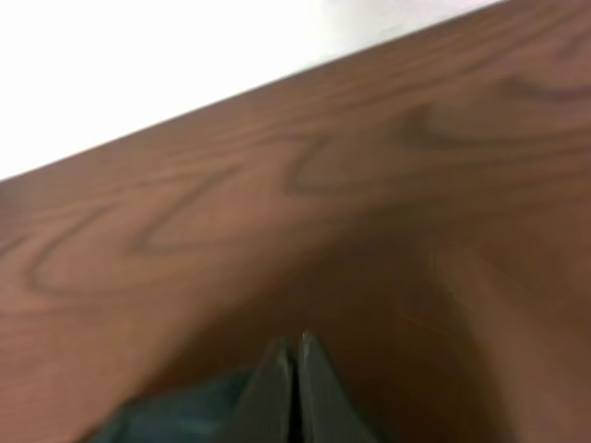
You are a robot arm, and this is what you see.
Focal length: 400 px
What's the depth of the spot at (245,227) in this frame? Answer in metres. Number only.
0.301
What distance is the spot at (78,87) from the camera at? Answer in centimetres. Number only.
29.6
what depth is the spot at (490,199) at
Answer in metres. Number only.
0.260
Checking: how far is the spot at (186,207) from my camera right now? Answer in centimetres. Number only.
32.0
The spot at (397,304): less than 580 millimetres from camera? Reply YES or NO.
YES.
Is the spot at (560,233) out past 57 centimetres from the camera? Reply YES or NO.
NO.
